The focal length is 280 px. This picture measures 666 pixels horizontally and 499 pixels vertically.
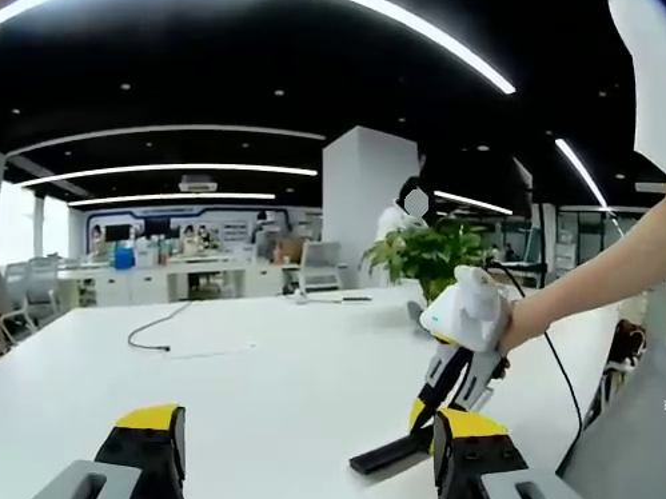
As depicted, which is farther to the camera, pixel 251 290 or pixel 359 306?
pixel 251 290

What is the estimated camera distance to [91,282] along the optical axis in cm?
194.2

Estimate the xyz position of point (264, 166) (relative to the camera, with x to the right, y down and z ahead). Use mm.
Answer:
(-1258, -1588, 5065)

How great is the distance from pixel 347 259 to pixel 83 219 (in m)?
5.52

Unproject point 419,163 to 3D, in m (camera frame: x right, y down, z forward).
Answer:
(1.312, -1.309, 3.998)

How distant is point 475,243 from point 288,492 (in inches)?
29.24

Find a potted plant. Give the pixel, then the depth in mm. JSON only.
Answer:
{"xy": [439, 260], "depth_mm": 740}

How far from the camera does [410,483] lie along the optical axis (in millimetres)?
205

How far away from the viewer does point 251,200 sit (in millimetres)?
5268

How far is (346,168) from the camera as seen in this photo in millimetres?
3612

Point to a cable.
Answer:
[166, 348]

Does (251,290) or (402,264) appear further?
(251,290)

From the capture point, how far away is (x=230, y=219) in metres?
5.16

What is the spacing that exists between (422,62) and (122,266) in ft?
12.29

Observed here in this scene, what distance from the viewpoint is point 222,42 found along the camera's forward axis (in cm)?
178.3

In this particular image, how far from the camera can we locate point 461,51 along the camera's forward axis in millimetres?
1552

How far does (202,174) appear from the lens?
4845mm

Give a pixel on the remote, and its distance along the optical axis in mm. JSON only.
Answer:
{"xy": [386, 448], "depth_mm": 246}

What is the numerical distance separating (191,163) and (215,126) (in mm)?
1480

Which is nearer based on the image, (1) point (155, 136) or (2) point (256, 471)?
(2) point (256, 471)
